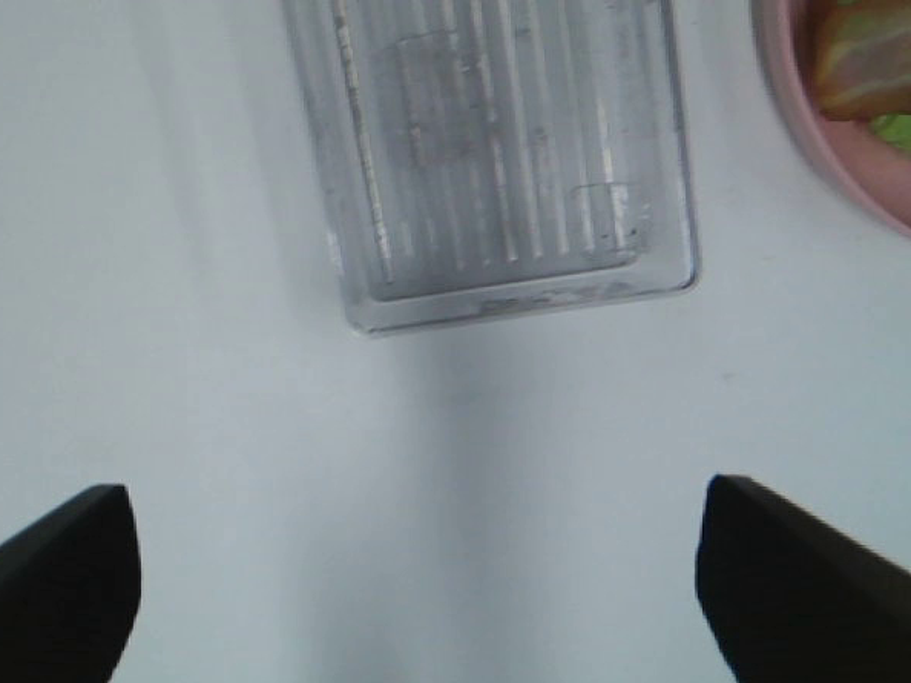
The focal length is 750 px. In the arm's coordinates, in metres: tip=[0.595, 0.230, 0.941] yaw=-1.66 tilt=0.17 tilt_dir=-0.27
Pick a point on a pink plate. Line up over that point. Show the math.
Pink plate: pixel (871, 172)
Going straight down, the gripper lands at: (392, 316)
Offset right in the picture ≈ 0.192 m
Offset up in the picture ≈ 0.064 m
Picture right, in the arm's axes = (cos(yaw), sin(yaw)) = (cos(-1.66), sin(-1.66)) = (-0.089, -0.996)
Picture up, in the arm's axes = (-sin(yaw), cos(yaw)) = (0.996, -0.089)
Move = offset right × picture right + offset up × picture up = 0.192 × (-0.089, -0.996) + 0.064 × (0.996, -0.089) = (0.047, -0.197) m
Target = tip + move = (0.595, 0.230) + (0.047, -0.197) = (0.642, 0.033) m
Distance to move = √(0.047² + (-0.197)²) = 0.203 m
Lined up before moving (within 0.02 m)? 0.203 ≥ 0.02, so no
